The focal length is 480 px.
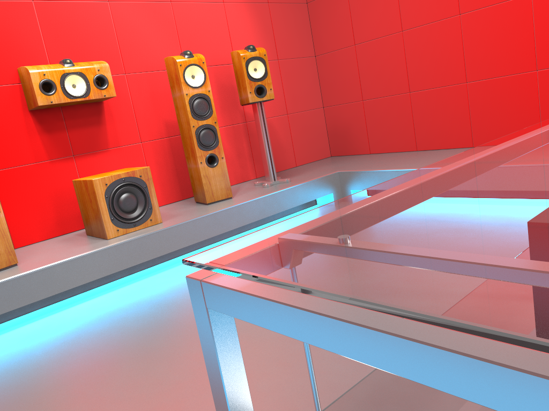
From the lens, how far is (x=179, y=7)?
3.68 meters

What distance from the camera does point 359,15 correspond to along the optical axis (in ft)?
13.7

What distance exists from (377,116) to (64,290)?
3.02m

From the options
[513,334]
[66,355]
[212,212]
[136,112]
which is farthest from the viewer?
[136,112]

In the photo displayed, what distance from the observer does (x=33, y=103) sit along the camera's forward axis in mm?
2900

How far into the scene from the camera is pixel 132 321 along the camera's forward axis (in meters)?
2.13

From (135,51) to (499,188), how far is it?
11.3ft

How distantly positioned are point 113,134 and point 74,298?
128cm

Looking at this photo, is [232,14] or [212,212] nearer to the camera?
[212,212]

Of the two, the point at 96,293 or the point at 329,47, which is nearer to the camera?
the point at 96,293

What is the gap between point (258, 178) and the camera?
4.22 meters

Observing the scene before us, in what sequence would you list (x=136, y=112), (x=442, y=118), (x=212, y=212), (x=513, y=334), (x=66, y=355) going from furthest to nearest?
(x=442, y=118)
(x=136, y=112)
(x=212, y=212)
(x=66, y=355)
(x=513, y=334)

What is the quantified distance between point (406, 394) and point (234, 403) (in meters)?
0.20

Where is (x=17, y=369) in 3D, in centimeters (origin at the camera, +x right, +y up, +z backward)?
(-101, -64, -186)

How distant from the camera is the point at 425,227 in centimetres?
37

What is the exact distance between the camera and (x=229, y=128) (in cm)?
402

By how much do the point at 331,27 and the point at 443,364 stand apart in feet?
15.0

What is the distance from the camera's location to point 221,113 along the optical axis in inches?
156

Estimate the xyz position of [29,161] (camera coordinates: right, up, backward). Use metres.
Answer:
(-1.56, 0.28, -3.03)

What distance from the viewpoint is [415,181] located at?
551 millimetres

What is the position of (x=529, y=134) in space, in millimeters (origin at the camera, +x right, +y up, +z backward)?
(409, 115, -761)

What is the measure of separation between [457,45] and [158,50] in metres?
2.26

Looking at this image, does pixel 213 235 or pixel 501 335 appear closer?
pixel 501 335
